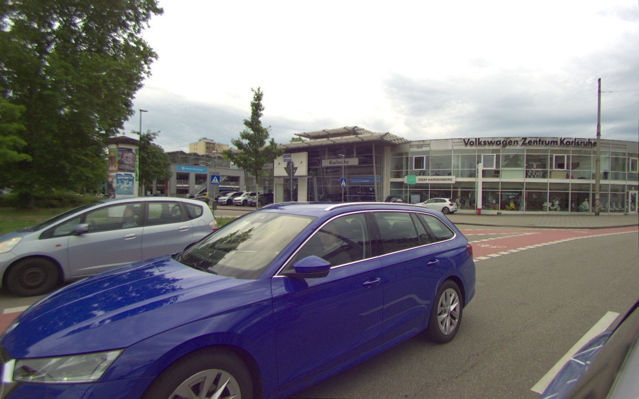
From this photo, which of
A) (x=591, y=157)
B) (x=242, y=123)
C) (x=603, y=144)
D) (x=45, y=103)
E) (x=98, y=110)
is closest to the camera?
(x=242, y=123)

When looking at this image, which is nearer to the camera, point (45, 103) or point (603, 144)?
point (45, 103)

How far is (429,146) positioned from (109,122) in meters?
28.8

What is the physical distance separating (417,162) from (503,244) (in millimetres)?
29699

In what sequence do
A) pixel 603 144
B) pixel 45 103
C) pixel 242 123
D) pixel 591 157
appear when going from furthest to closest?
pixel 591 157 > pixel 603 144 > pixel 45 103 > pixel 242 123

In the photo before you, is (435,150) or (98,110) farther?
(435,150)

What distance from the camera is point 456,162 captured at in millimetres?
33791

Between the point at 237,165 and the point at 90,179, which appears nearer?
the point at 237,165

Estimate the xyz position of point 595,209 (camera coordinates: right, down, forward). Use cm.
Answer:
(2814, 137, 3319)

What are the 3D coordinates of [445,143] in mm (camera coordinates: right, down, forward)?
(13187, -5082, 33580)

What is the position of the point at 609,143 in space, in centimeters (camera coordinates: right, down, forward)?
(2849, -489, 3195)

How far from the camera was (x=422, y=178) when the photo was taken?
113ft

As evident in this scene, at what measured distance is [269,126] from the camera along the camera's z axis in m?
16.9

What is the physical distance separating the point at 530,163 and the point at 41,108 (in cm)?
4040

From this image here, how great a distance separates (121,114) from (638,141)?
47.2 m

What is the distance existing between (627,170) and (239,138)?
3787 cm

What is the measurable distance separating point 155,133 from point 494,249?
900 inches

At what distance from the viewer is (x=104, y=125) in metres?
24.1

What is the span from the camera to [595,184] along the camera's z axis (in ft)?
104

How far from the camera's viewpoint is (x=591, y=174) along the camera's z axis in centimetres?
3315

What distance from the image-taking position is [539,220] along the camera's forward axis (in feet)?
78.9

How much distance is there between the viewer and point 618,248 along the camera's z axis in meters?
10.6

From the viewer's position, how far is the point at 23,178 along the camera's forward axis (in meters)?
20.7
